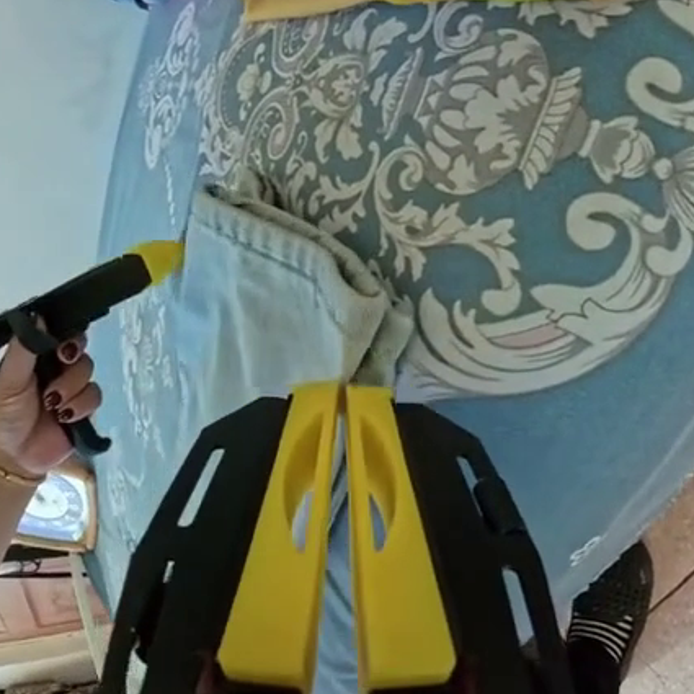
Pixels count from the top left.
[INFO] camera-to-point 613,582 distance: 19 in.
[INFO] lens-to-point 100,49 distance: 23 in.
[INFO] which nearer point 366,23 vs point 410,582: Point 410,582.
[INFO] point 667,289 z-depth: 4 in.
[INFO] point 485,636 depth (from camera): 2 in.
